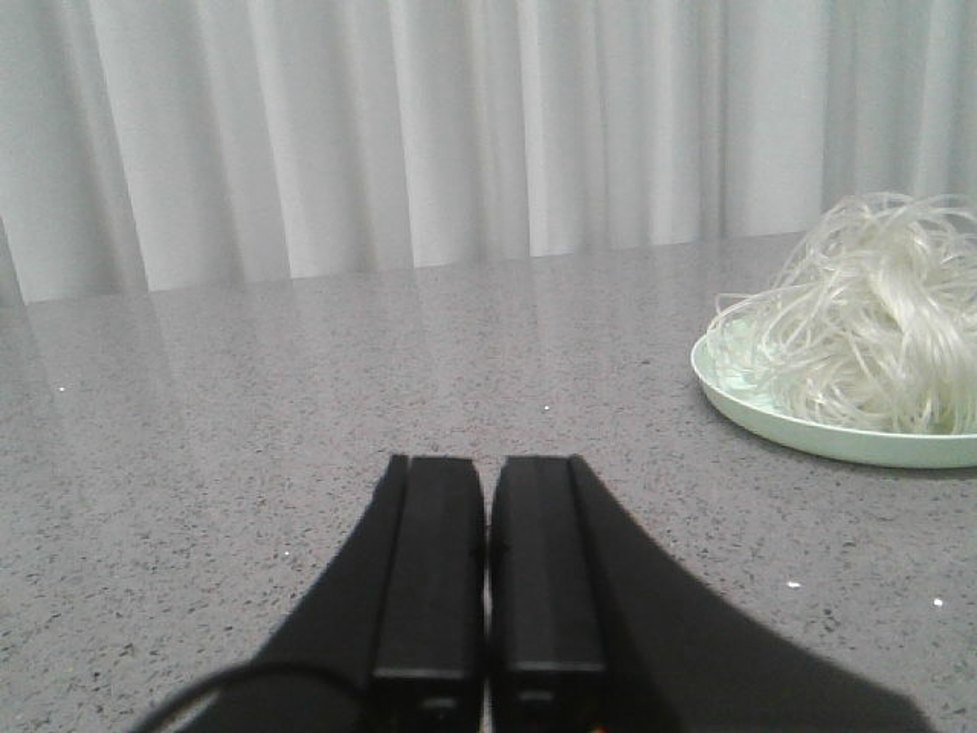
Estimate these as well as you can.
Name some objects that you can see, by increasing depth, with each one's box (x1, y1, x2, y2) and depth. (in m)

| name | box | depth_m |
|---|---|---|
| light green plate | [692, 336, 977, 469] | 0.308 |
| white noodle pile | [708, 192, 977, 434] | 0.331 |

